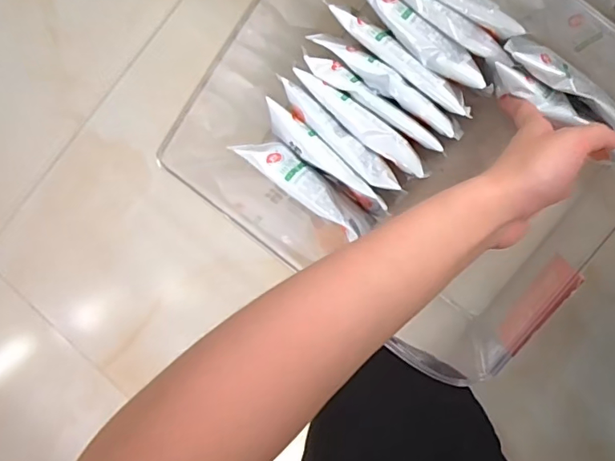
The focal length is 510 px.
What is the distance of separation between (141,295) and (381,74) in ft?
1.165

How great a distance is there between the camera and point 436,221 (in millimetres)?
266

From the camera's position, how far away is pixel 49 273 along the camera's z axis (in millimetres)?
582

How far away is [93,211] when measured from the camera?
0.551 m

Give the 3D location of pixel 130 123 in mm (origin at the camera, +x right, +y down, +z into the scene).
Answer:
(-166, -108, 530)

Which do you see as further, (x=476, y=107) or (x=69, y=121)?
(x=69, y=121)

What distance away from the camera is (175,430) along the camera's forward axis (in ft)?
0.703

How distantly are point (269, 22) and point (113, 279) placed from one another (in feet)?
1.050

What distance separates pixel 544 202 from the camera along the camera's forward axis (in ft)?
0.914

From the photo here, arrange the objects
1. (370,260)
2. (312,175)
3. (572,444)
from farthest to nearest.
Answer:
(572,444)
(312,175)
(370,260)

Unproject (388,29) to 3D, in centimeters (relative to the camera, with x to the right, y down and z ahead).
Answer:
(6.5, -16.0, 38.6)

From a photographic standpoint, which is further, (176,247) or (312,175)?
(176,247)

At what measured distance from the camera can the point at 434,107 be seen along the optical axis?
0.383 meters

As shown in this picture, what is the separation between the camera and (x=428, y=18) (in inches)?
14.44

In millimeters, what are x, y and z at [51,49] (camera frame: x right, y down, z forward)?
(-243, -182, 541)

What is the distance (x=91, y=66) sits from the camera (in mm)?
530

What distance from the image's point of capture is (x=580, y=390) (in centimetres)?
46.1

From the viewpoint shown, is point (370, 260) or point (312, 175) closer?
point (370, 260)

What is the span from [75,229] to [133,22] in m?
0.211

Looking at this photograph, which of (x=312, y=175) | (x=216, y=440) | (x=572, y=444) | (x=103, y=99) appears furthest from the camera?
(x=103, y=99)

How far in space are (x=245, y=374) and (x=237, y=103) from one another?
0.949 feet

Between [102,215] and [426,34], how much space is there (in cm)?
36.3

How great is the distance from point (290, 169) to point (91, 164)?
229 mm
